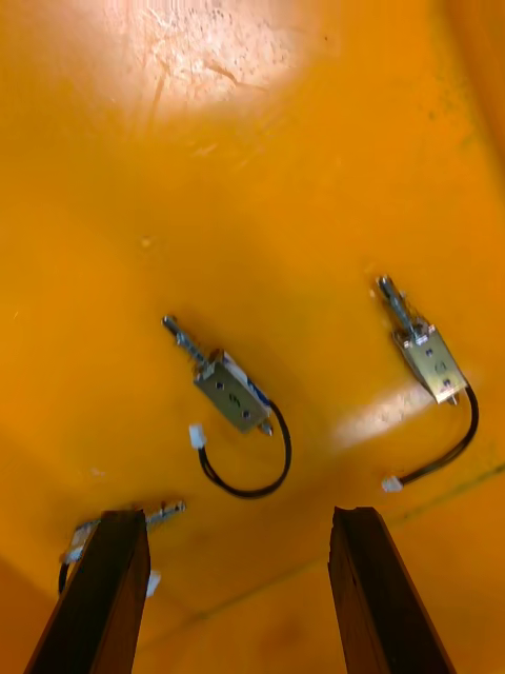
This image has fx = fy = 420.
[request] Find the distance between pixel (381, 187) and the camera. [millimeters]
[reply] 143
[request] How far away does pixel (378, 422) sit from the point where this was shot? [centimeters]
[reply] 17.8
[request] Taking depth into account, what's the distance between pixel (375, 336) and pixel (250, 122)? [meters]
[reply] 0.091
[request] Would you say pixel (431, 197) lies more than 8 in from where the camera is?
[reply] no
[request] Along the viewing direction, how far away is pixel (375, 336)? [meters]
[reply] 0.163
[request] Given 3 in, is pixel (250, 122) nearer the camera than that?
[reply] no
